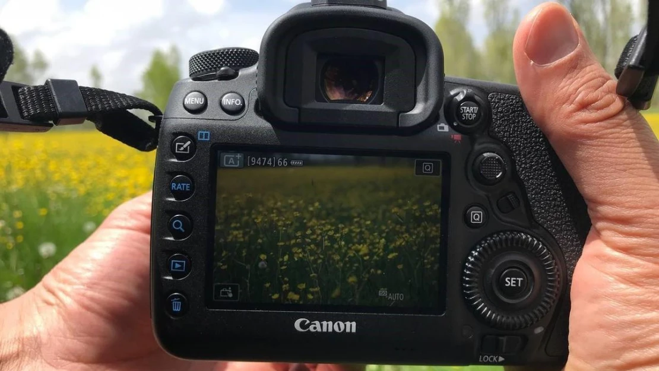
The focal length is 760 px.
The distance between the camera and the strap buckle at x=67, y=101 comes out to 22.5 cm.
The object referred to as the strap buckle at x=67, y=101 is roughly 1.5 cm long.
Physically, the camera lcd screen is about 6.7 cm in length.
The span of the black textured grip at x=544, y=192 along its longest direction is 7.8 cm.
